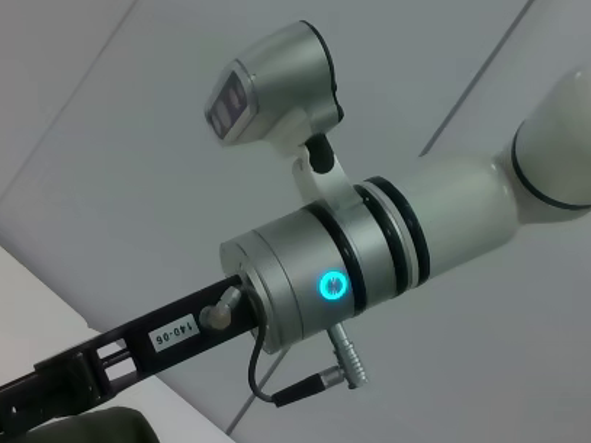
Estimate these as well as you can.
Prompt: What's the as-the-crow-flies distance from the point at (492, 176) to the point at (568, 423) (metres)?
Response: 0.465 m

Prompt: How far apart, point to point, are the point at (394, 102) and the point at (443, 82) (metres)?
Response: 0.052 m

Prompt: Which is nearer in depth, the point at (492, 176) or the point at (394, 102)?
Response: the point at (492, 176)

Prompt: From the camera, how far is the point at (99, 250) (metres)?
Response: 0.970 m

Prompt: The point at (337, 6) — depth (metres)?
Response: 0.938 m

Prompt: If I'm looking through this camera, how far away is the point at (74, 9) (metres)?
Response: 1.010 m

